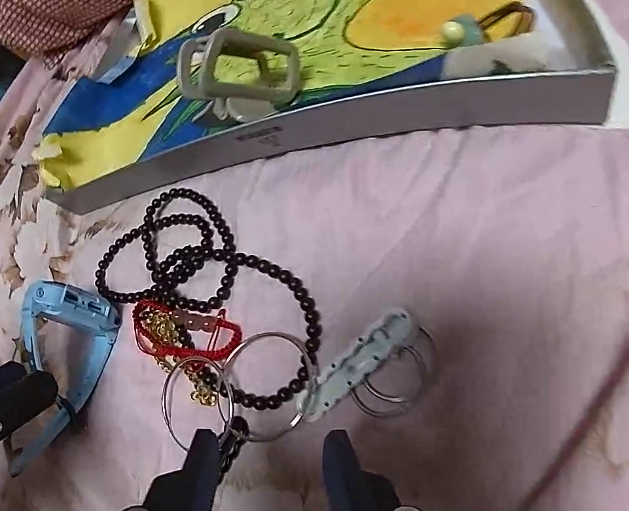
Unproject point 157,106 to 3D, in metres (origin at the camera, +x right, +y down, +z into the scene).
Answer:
(-0.116, -0.121, 0.282)

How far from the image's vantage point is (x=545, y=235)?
13.6cm

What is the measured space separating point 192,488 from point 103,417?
13.6 centimetres

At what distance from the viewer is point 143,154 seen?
0.860 ft

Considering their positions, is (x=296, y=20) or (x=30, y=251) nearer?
(x=296, y=20)

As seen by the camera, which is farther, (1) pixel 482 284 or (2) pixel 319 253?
(2) pixel 319 253

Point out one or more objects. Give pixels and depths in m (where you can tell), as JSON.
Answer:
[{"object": "red cord bracelet", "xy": [185, 329]}, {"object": "watch", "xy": [74, 335]}, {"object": "pale hair clip", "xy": [355, 368], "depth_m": 0.143}, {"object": "black bead necklace", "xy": [205, 270]}]

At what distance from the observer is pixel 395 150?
17.7 centimetres

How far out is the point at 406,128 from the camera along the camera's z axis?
0.175 m

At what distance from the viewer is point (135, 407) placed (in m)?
0.177

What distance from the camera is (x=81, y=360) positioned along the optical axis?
20.3cm

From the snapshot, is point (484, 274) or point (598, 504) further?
point (484, 274)

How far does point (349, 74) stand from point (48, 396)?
0.227 m

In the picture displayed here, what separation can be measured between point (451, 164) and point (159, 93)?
0.236m

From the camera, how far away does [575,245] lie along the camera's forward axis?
0.129 metres

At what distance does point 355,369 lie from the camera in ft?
0.470

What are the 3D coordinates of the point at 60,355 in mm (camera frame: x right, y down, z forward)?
(-160, 57, 212)

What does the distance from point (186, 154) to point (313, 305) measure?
0.106 m
